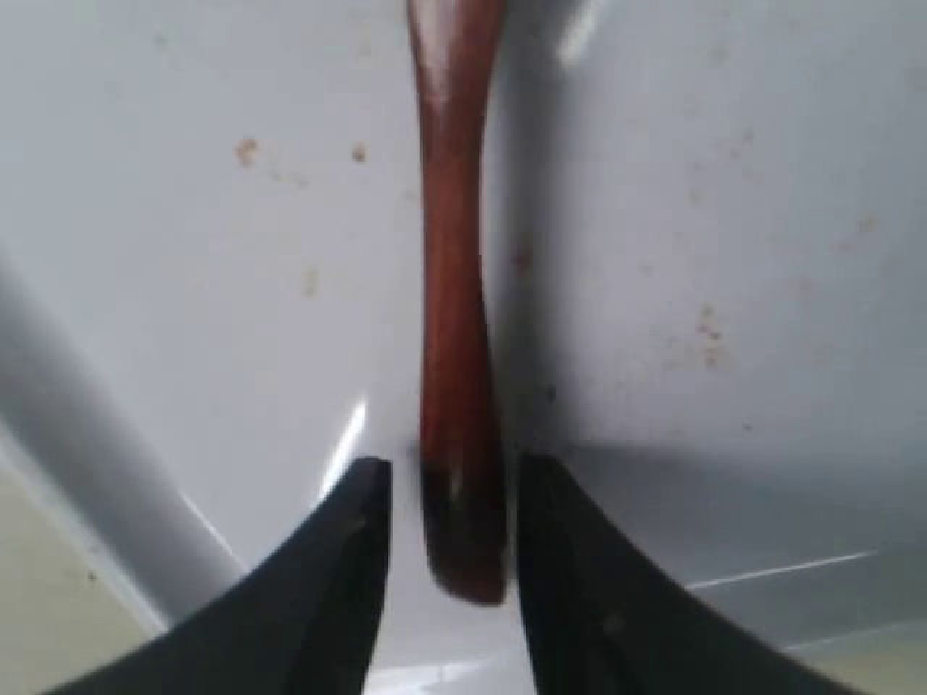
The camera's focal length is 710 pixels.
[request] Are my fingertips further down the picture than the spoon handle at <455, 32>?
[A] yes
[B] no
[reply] A
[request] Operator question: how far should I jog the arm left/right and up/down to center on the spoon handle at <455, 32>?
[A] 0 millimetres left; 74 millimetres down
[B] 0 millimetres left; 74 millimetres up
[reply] B
